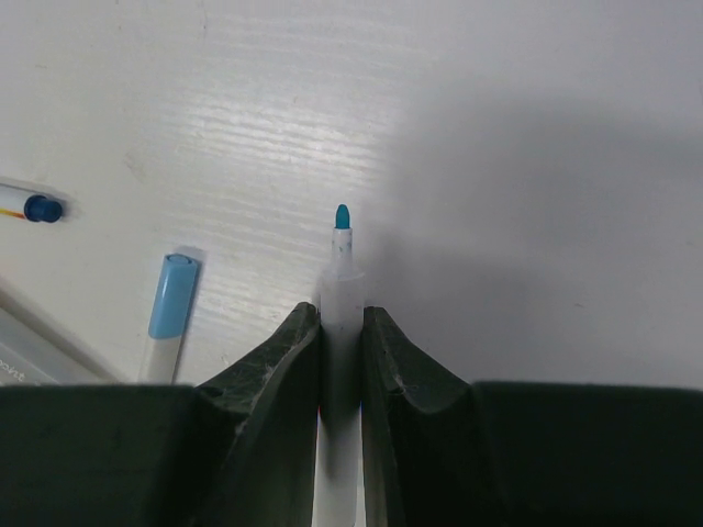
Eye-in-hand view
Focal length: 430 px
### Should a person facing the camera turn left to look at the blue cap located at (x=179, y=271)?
No

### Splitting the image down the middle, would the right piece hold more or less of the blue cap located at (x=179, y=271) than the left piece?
Less

